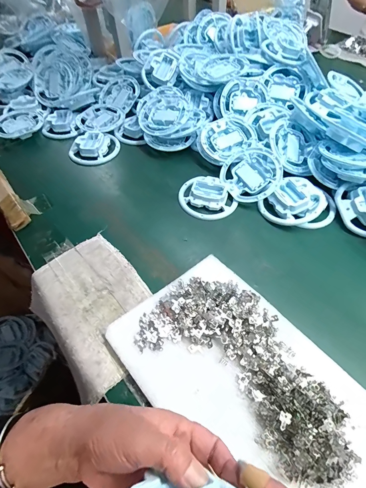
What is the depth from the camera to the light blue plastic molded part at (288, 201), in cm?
45.2
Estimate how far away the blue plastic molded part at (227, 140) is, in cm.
53.0
